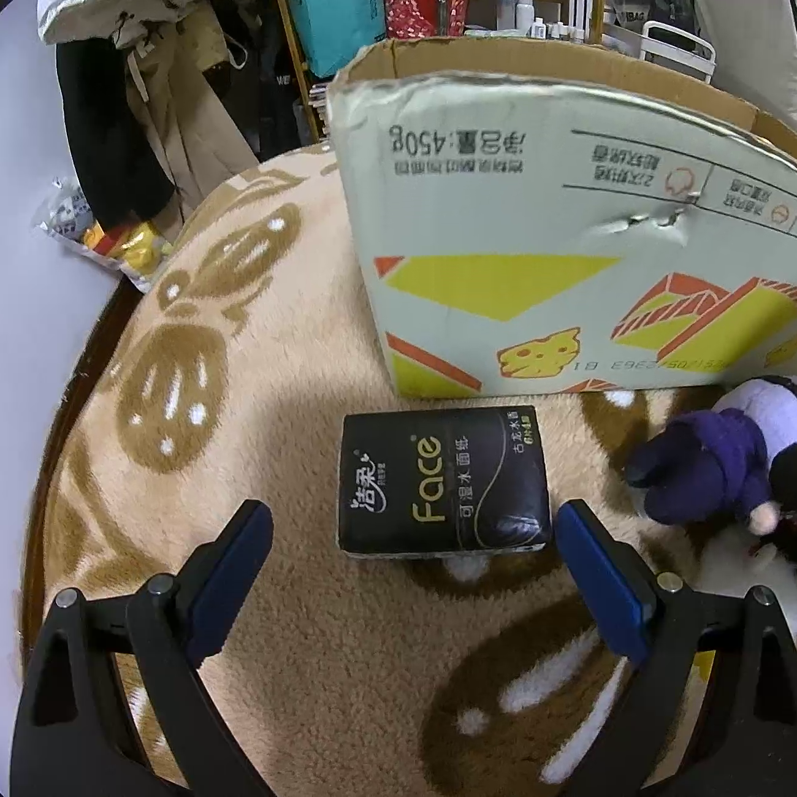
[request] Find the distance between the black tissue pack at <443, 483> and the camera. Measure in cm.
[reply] 10.8 cm.
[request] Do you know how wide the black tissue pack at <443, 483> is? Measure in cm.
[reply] 6.3 cm.
